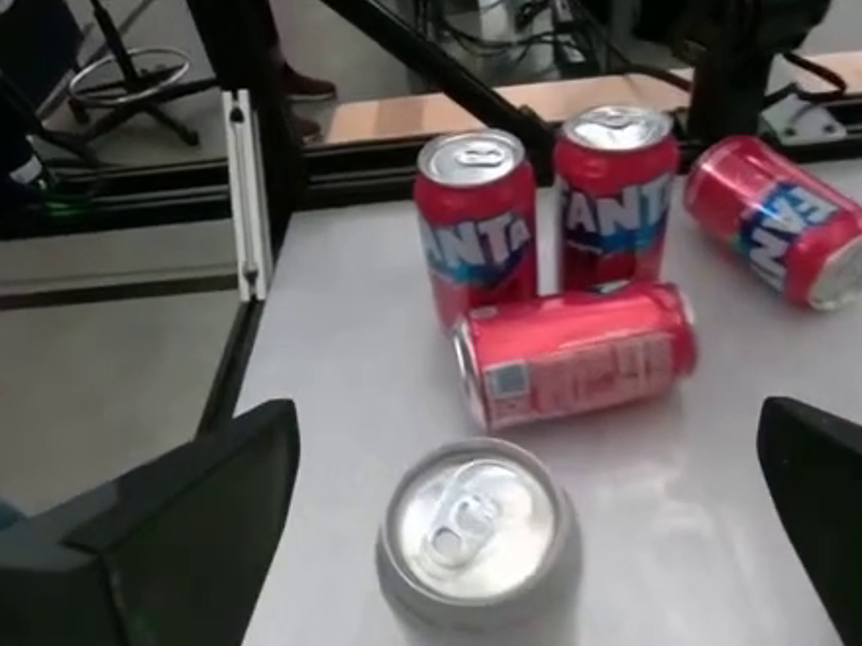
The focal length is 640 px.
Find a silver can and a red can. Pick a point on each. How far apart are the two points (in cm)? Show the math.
Silver can: pixel (480, 544), depth ≈ 18.2 cm
Red can: pixel (798, 230), depth ≈ 36.1 cm
Difference in the image plane ≈ 21.9 cm
Depth difference = 36.1 − 18.2 = 17.9 cm
Distance = √(difference in the image plane² + depth difference²) = √(21.9² + 17.9²) = 28.3 cm
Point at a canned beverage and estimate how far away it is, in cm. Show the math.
Location: (615, 144)
Opposite edges: (558, 198), (672, 198)
Span in the image = 672 − 558 = 114 px
Actual span ≈ 6.1 cm
Depth = focal length × actual span / span in the image = 640 × 6.1 / 114 = 34.2 cm
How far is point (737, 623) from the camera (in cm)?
27.2
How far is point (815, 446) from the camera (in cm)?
9.1
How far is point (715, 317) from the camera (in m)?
0.398
